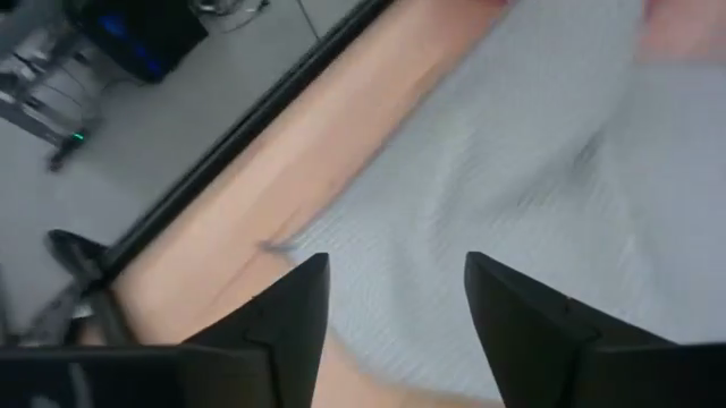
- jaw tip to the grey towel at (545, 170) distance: 23.2 centimeters.
